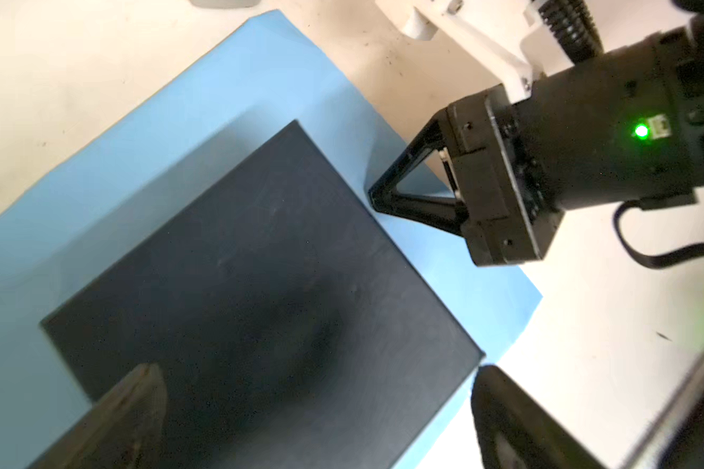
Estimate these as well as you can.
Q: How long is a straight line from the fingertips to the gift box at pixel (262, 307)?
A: 6 cm in a straight line.
